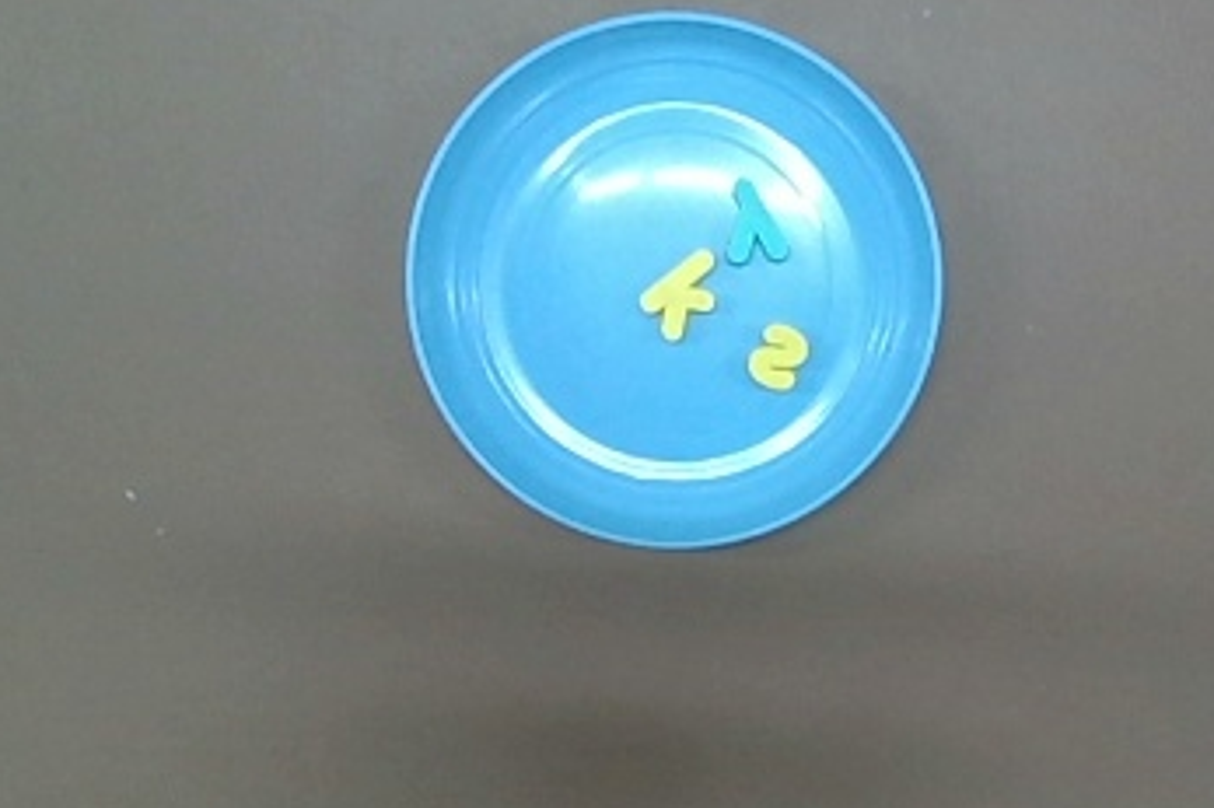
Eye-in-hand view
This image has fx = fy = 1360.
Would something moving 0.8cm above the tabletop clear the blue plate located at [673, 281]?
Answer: nope
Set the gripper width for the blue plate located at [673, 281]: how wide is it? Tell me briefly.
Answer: Maybe 19.8cm.
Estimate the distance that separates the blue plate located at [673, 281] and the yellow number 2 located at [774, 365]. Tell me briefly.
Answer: ~5.0cm
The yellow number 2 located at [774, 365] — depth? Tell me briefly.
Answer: It's 52.2cm away.
